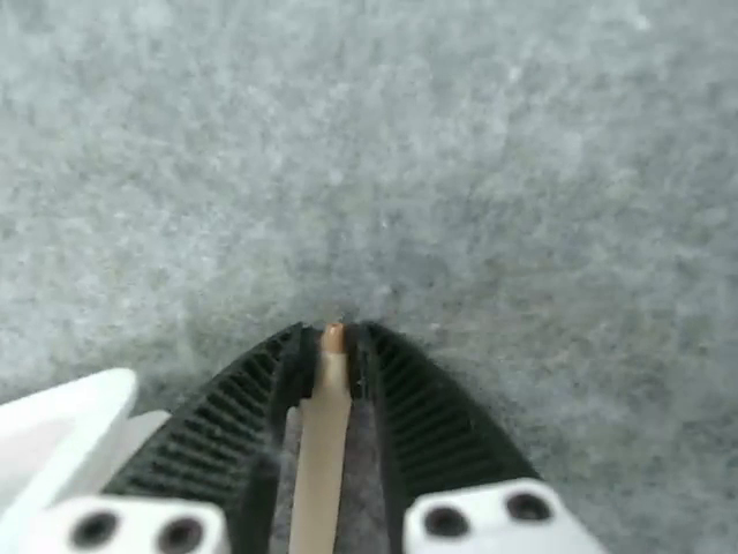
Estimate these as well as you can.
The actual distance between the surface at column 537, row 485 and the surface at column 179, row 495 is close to 5.5 centimeters.
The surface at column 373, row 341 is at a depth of 12.0 centimeters.
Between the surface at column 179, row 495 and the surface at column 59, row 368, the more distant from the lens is the surface at column 59, row 368.
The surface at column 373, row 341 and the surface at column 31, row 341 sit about 9.2 centimeters from each other.
